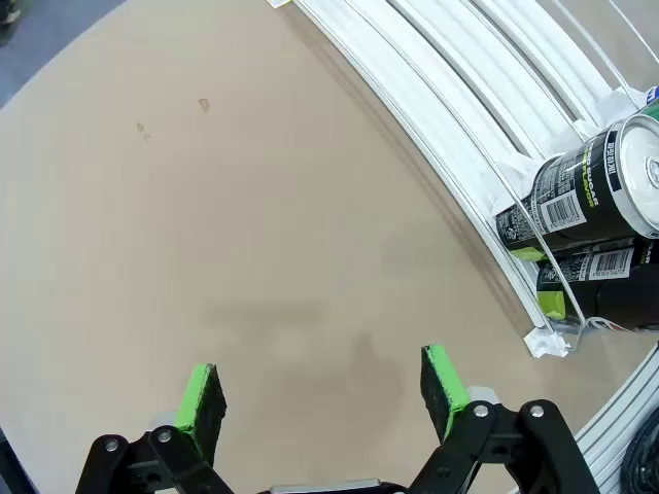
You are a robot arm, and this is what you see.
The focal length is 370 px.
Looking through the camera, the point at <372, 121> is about 27 centimeters away.
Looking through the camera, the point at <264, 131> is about 27 centimeters away.
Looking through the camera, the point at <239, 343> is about 25 centimeters away.
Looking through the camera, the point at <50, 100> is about 28 centimeters away.
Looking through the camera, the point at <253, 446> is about 25 centimeters away.
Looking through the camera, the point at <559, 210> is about 16 centimeters away.
